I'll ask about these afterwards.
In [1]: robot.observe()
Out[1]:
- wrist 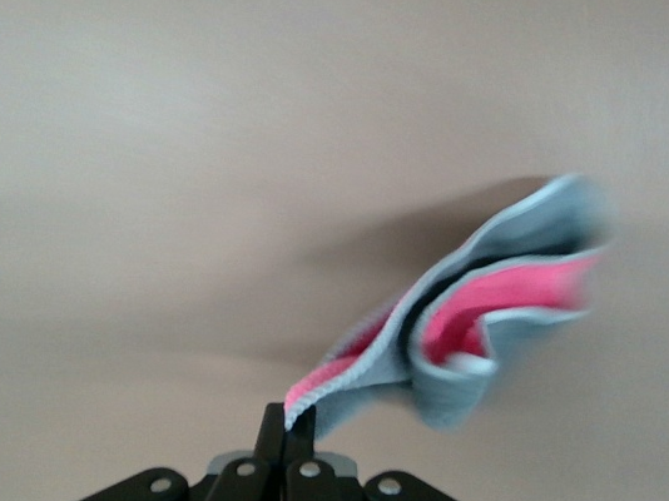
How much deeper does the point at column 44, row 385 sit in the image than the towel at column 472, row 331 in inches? 3.6
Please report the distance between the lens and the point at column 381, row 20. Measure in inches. 10.4
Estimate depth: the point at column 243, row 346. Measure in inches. 11.7
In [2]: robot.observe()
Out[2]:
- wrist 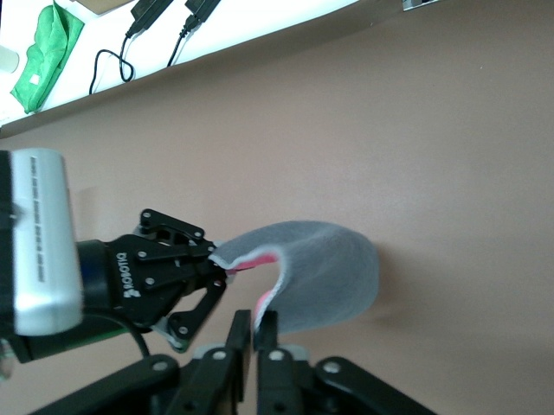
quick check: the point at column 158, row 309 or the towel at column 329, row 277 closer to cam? towel at column 329, row 277
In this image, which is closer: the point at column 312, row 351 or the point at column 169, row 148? point at column 312, row 351
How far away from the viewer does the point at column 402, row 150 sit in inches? 19.7
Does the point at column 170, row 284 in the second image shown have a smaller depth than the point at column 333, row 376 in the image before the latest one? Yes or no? no
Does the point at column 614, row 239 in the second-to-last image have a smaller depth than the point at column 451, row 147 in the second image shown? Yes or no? yes
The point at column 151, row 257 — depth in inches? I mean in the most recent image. 10.7
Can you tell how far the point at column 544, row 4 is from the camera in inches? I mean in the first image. 10.4
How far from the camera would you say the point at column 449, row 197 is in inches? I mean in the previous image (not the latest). 11.1
